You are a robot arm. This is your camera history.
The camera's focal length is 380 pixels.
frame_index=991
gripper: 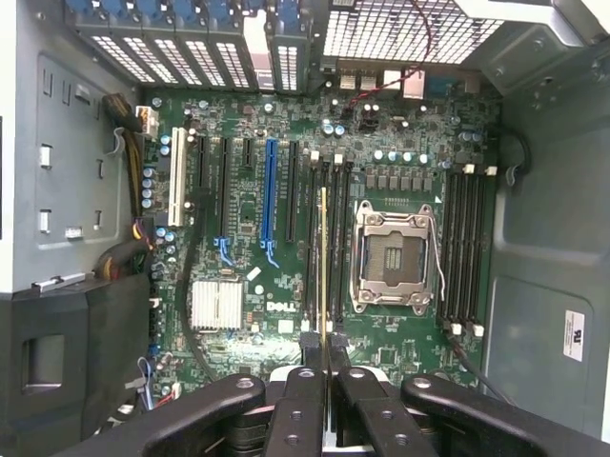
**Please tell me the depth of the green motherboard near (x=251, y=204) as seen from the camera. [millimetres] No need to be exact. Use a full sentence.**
The camera's distance to the green motherboard near (x=251, y=204) comes out to 342 millimeters.

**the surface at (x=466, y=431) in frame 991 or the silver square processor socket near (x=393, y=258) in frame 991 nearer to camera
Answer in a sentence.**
Comparing the surface at (x=466, y=431) in frame 991 and the silver square processor socket near (x=393, y=258) in frame 991, the smaller distance from the camera belongs to the surface at (x=466, y=431) in frame 991.

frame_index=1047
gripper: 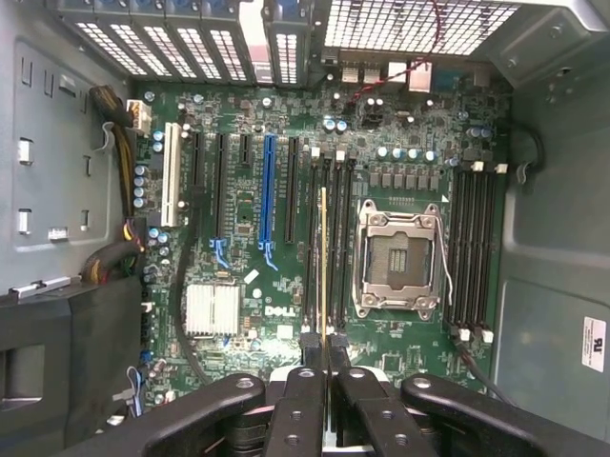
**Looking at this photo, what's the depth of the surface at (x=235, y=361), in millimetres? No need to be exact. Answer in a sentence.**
The distance from the camera to the surface at (x=235, y=361) is 330 millimeters.

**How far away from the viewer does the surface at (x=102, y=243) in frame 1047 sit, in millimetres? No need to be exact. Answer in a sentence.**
The camera sees the surface at (x=102, y=243) in frame 1047 at a depth of 289 millimeters.

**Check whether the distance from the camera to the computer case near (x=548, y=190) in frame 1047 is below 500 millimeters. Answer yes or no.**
yes

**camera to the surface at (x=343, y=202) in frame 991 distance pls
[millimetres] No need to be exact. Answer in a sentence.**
In camera coordinates, the surface at (x=343, y=202) in frame 991 has a depth of 341 millimeters.

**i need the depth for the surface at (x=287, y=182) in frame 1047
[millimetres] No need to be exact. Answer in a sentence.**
The camera's distance to the surface at (x=287, y=182) in frame 1047 comes out to 324 millimeters.

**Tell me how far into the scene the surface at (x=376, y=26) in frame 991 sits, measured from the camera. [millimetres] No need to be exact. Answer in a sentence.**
The camera sees the surface at (x=376, y=26) in frame 991 at a depth of 248 millimeters.

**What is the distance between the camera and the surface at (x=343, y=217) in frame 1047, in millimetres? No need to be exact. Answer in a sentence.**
The surface at (x=343, y=217) in frame 1047 lies at roughly 325 millimeters from the camera.

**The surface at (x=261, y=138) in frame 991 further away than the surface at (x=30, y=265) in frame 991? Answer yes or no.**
yes

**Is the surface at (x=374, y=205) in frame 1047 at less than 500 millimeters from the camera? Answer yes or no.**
yes

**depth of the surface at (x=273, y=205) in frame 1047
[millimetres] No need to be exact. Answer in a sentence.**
The surface at (x=273, y=205) in frame 1047 lies at roughly 324 millimeters from the camera.

